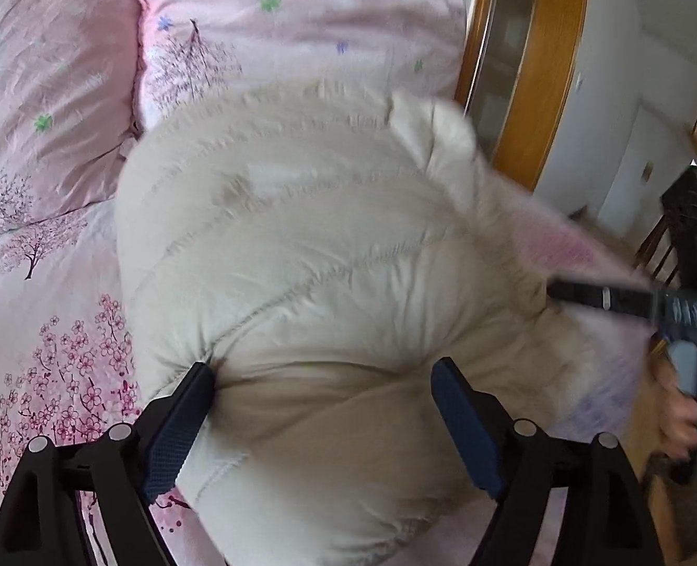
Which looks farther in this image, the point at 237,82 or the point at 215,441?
the point at 237,82

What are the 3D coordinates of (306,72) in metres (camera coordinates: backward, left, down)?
(-0.344, 0.048, -0.266)

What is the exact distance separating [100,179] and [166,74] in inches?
5.91

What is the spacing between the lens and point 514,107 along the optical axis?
1.364m

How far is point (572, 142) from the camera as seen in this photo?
1446 mm

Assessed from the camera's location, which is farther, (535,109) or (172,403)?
(535,109)

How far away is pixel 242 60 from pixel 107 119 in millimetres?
180

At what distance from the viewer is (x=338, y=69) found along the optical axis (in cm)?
35.6

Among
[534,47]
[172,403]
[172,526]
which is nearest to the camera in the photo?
[172,403]

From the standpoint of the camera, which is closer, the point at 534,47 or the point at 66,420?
the point at 66,420

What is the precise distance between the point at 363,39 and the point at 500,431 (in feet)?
1.433

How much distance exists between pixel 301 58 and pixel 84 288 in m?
0.351

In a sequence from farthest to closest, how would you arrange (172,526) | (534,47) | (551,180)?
(551,180) > (534,47) > (172,526)

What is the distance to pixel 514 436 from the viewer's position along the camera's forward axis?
0.229 ft

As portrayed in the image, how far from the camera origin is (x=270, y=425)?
99 mm

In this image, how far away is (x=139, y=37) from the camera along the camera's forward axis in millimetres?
246

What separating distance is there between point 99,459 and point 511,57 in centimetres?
183.3

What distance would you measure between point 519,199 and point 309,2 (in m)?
0.433

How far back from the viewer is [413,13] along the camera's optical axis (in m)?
0.322

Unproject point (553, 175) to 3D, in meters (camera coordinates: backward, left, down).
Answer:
(-1.575, -1.243, -0.628)

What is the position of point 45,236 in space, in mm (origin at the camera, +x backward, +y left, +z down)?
(-228, 322, -48)

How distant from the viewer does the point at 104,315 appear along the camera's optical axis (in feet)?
0.618

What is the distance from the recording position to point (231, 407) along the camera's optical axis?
0.103 metres
